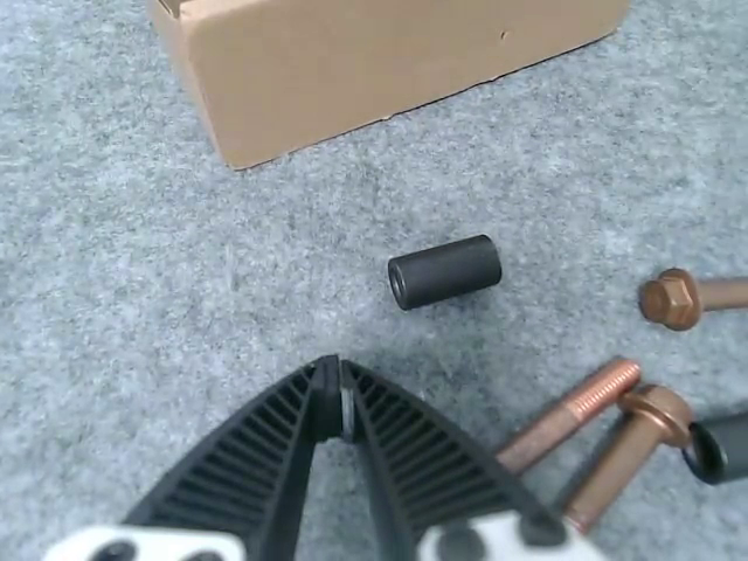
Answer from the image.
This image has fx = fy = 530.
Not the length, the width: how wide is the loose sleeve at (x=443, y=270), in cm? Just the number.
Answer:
1.7
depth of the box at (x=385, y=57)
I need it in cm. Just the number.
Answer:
18.8
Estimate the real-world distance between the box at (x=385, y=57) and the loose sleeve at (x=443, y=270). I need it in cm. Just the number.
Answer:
8.0
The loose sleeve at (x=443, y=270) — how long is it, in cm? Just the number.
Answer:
3.7
